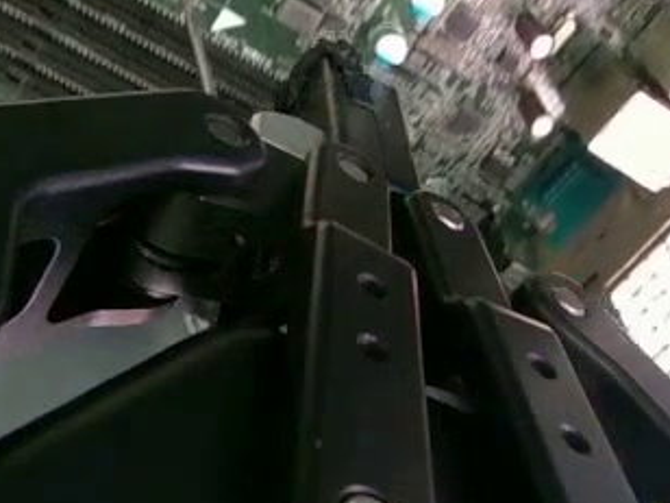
- Give the range difference of point (220, 55) relative to point (647, 373).
- 100 mm
- Work out which of point (238, 14) and point (318, 229) is closer to the camera.
- point (318, 229)
- Give me the depth of point (314, 59).
- 158 mm
- Camera distance of point (72, 449)?
- 68 mm
- Need depth of point (299, 149) from the camera.
- 127 mm
